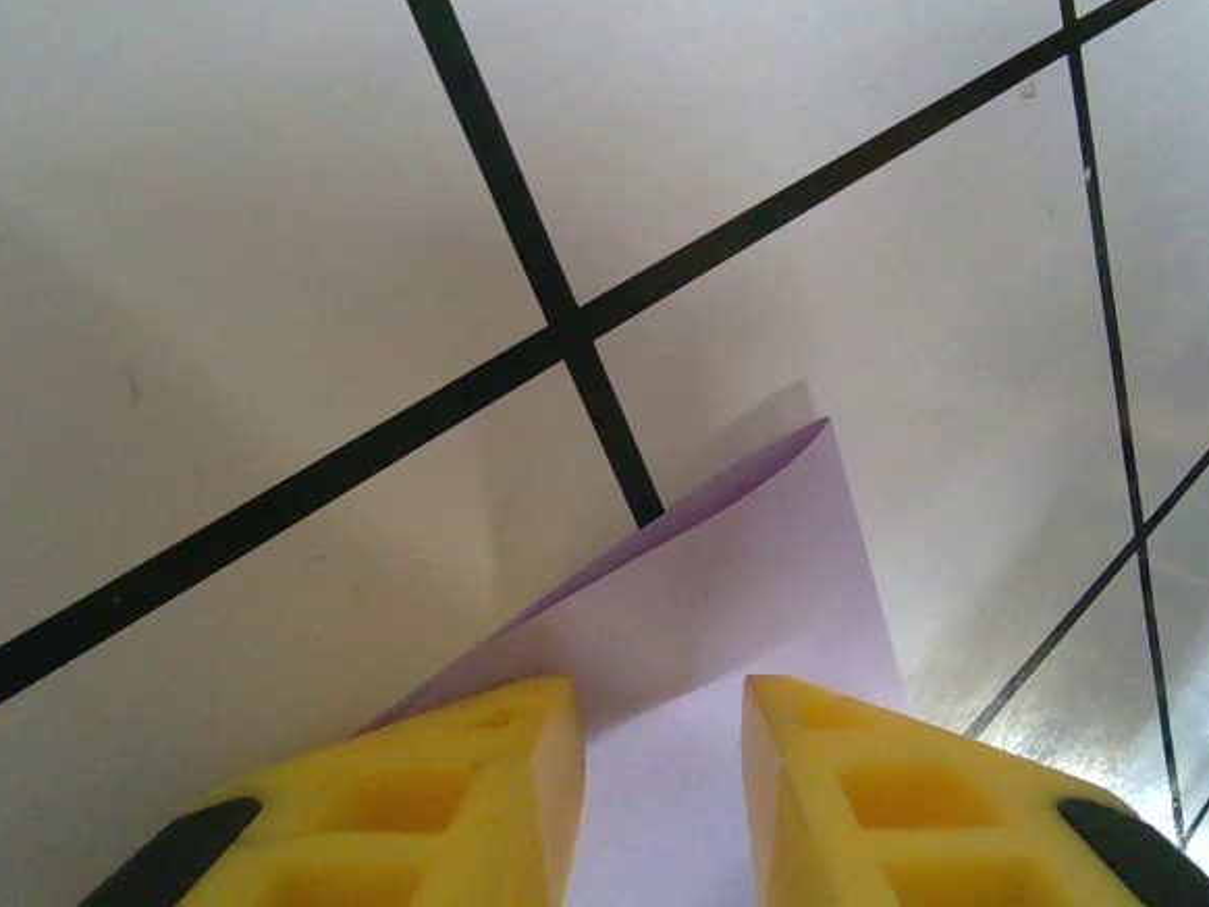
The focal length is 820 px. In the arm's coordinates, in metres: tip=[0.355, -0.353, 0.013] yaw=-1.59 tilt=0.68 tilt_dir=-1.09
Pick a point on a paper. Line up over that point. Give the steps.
Paper: pixel (750, 580)
Where the gripper would land: (625, 695)
Error right in the image ≈ 0.019 m
Error up in the image ≈ 0.010 m
Image right, in the arm's axes = (cos(yaw), sin(yaw)) = (cos(-1.59), sin(-1.59)) = (-0.019, -1.000)
Image up, in the arm's axes = (-sin(yaw), cos(yaw)) = (1.000, -0.019)
Move = error right × image right + error up × image up = 0.019 × (-0.019, -1.000) + 0.010 × (1.000, -0.019) = (0.010, -0.019) m
New position = tip + move = (0.355, -0.353) + (0.010, -0.019) = (0.365, -0.372) m
Distance to move = √(0.010² + (-0.019)²) = 0.021 m
Already lined up (within 0.02 m)? 0.021 ≥ 0.02, so no
